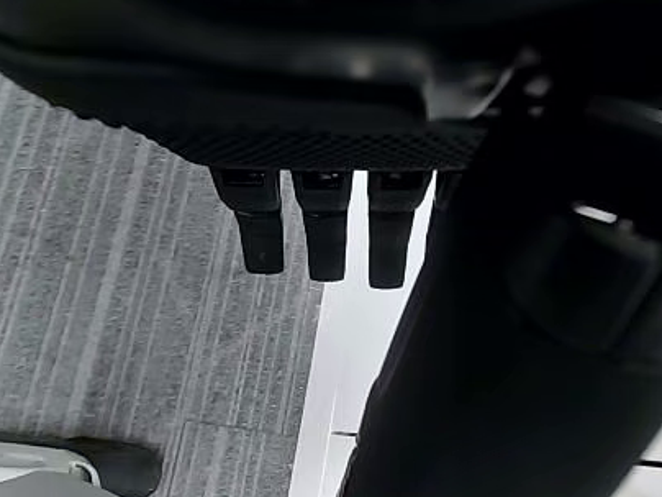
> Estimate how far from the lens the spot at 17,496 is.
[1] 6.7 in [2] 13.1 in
1
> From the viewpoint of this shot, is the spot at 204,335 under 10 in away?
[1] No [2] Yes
1
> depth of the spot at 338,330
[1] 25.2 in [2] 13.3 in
1
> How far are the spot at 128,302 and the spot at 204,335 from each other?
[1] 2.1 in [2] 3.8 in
2
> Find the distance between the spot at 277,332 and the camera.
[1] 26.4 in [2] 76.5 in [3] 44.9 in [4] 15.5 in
1
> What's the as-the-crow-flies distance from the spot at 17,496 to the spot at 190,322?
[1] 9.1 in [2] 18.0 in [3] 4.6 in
2
